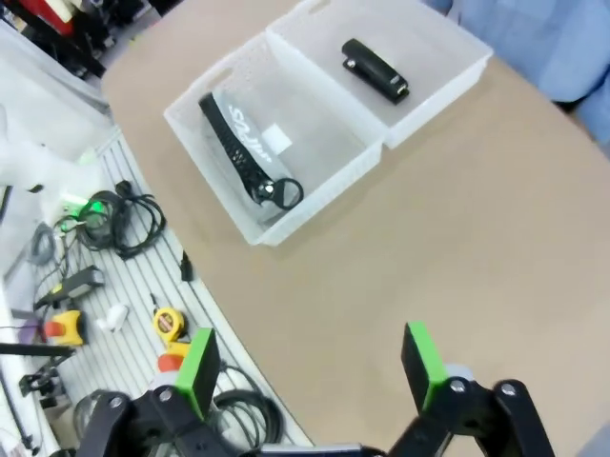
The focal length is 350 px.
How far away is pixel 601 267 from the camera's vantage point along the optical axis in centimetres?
34.7

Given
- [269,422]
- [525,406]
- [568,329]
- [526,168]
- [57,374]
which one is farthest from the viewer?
[57,374]

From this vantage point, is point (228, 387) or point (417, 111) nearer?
point (417, 111)

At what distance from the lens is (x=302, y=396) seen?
1.384 feet

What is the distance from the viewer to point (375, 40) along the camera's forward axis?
1.693 feet

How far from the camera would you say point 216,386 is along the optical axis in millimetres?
595

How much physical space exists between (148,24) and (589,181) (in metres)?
2.988

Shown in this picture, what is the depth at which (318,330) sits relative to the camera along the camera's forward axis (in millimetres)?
438

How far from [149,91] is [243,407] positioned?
2.148 ft

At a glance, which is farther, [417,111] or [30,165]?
[30,165]

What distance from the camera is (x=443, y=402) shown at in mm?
87

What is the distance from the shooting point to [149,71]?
65.9cm

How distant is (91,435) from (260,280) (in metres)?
0.405

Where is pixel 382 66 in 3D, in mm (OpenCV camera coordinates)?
(112, -245, 452)

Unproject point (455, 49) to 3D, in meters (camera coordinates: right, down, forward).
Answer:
(0.230, -0.286, 0.443)

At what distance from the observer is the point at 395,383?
0.396m

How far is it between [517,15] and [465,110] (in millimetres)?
208

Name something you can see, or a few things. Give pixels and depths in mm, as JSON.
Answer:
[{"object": "stapler", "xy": [376, 69], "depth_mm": 455}]
